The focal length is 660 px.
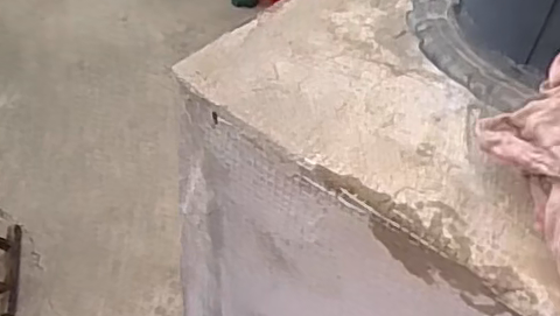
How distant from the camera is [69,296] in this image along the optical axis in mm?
1652

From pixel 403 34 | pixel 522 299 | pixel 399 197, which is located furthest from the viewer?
pixel 403 34

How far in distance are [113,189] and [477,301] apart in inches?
66.23

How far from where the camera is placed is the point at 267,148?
349 millimetres

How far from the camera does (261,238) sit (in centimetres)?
40.4

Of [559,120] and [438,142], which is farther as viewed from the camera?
[438,142]

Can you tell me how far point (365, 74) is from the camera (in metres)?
0.39

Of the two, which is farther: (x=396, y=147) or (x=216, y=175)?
(x=216, y=175)

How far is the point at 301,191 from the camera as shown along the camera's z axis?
352 millimetres

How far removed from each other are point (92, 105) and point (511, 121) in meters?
1.97

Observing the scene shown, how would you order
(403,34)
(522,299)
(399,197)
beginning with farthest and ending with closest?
1. (403,34)
2. (399,197)
3. (522,299)

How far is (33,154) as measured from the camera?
1.98m

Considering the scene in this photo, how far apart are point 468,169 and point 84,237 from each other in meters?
1.59

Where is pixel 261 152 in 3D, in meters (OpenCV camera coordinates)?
(-0.010, -0.003, 0.353)

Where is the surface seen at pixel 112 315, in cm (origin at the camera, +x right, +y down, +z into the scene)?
(-42.0, 39.5, 161.0)

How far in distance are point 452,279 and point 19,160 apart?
185.2cm

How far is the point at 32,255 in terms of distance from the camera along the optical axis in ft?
5.65

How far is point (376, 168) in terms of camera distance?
1.113 ft

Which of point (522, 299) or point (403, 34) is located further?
point (403, 34)

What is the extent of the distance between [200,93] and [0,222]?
1579 millimetres

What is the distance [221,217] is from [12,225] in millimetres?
1519

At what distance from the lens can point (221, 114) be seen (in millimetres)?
361

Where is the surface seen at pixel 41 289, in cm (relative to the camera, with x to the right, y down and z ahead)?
(-61.8, 34.1, 165.5)
